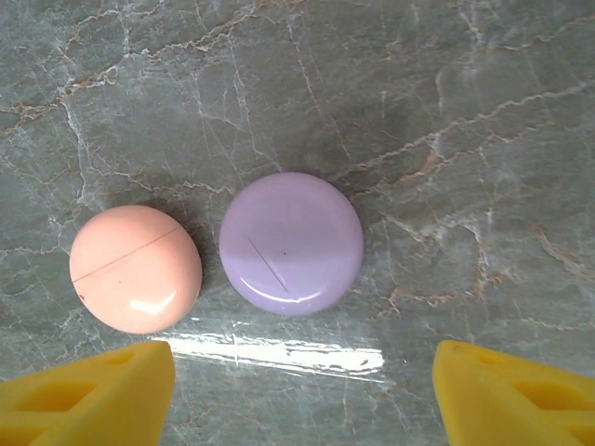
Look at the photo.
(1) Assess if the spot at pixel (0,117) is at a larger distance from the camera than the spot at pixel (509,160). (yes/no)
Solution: yes
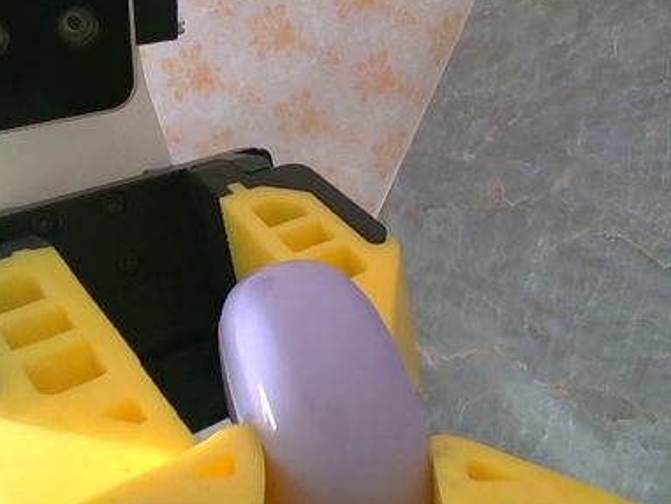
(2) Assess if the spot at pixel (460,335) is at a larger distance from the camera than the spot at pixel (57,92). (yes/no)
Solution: yes
